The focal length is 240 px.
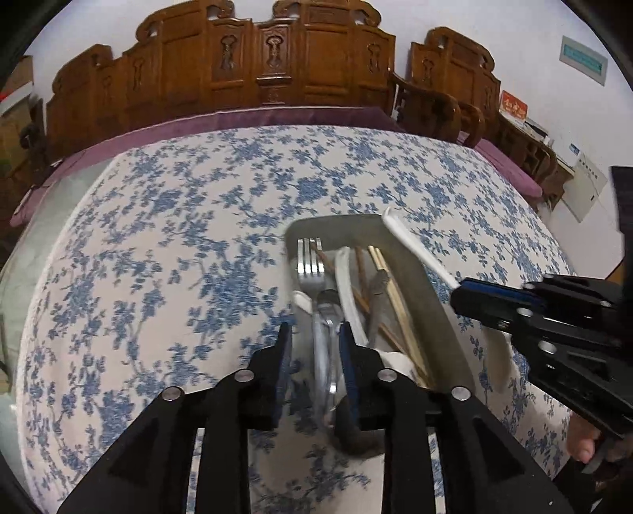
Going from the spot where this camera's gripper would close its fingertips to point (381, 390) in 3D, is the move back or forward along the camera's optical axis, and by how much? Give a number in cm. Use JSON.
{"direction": "back", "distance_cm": 5.7}

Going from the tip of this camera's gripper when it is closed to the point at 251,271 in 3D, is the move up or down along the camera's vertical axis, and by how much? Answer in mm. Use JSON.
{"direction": "up", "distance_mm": 32}

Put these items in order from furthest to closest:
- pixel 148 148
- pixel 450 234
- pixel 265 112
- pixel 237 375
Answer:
pixel 265 112
pixel 148 148
pixel 450 234
pixel 237 375

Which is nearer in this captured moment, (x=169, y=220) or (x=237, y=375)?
(x=237, y=375)

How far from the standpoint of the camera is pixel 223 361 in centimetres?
19.6

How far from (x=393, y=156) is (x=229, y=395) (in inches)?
20.38

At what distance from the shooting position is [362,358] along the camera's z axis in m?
0.092

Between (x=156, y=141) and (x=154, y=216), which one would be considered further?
(x=156, y=141)

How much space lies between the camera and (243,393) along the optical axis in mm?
72

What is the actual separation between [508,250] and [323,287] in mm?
340

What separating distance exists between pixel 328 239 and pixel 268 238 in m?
0.075

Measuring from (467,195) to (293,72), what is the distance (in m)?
0.987

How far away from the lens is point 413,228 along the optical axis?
12.69 inches

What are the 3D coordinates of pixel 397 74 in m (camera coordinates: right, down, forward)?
(0.443, -1.059, 0.949)

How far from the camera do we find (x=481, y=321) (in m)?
0.112

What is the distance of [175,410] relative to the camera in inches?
2.25

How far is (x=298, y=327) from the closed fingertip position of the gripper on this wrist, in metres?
0.095

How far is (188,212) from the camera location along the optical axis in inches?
12.10

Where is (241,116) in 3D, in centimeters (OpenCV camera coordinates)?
(-31.2, -64.3, 84.2)

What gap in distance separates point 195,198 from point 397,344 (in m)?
0.335

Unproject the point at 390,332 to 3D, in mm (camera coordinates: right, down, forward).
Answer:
(72, 61, 222)

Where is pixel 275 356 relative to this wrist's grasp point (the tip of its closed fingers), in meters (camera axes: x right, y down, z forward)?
(-0.016, 0.001, -0.038)

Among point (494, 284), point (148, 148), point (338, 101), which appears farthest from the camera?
point (338, 101)

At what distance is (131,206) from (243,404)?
15.87 inches

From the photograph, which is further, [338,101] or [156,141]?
[338,101]

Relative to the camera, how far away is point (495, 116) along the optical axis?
1.028 meters

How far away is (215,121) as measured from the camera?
2.633 feet
